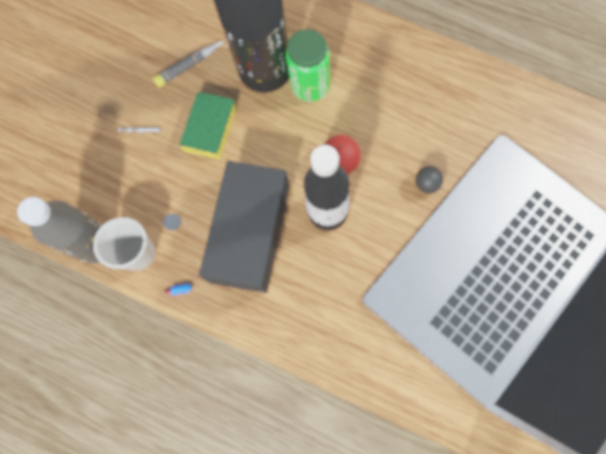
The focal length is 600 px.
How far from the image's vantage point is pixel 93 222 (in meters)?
0.837

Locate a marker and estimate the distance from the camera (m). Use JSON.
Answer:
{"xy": [184, 65], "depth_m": 0.951}

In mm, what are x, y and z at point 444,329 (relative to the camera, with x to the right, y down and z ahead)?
(200, 144, 833)

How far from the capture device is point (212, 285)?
2.893 feet

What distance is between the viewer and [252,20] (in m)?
0.754

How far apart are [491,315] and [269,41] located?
0.492 meters

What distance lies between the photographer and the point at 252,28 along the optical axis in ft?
2.534

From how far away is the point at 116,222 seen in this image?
0.837 metres

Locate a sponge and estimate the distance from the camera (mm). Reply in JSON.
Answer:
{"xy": [208, 124], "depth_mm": 913}

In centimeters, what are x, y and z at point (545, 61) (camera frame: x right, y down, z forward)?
(77.6, -52.8, 182.6)

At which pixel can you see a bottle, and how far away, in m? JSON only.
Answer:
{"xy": [61, 227], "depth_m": 0.762}

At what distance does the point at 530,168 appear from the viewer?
0.882 meters

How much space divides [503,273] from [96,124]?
655mm

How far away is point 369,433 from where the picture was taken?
5.251 feet

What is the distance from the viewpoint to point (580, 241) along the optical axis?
85.0cm
